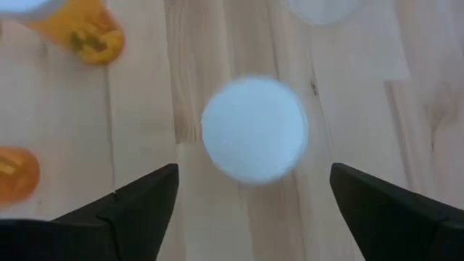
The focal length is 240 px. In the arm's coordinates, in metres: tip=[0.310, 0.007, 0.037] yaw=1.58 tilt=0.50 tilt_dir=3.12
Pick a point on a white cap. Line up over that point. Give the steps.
White cap: at (254, 120)
Where the gripper would land: (255, 171)
Offset right in the picture ≈ -0.002 m
Offset up in the picture ≈ 0.022 m
Picture right, in the arm's axes = (cos(yaw), sin(yaw)) = (cos(1.58), sin(1.58)) = (-0.009, 1.000)
Picture up, in the arm's axes = (-sin(yaw), cos(yaw)) = (-1.000, -0.009)
Move = offset right × picture right + offset up × picture up = -0.002 × (-0.009, 1.000) + 0.022 × (-1.000, -0.009) = (-0.022, -0.002) m
New position = tip + move = (0.310, 0.007) + (-0.022, -0.002) = (0.288, 0.005) m
Length of the move = √((-0.022)² + (-0.002)²) = 0.022 m
Lined up before moving (within 0.02 m)? 0.022 ≥ 0.02, so no
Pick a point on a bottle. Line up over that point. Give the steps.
Bottle: at (19, 169)
Where the gripper would land: (255, 171)
Offset right in the picture ≈ -0.146 m
Offset up in the picture ≈ 0.001 m
Picture right, in the arm's axes = (cos(yaw), sin(yaw)) = (cos(1.58), sin(1.58)) = (-0.009, 1.000)
Picture up, in the arm's axes = (-sin(yaw), cos(yaw)) = (-1.000, -0.009)
Move = offset right × picture right + offset up × picture up = -0.146 × (-0.009, 1.000) + 0.001 × (-1.000, -0.009) = (0.000, -0.146) m
New position = tip + move = (0.310, 0.007) + (0.000, -0.146) = (0.310, -0.139) m
Length of the move = √(0.000² + (-0.146)²) = 0.146 m
Lined up before moving (within 0.02 m)? 0.146 ≥ 0.02, so no
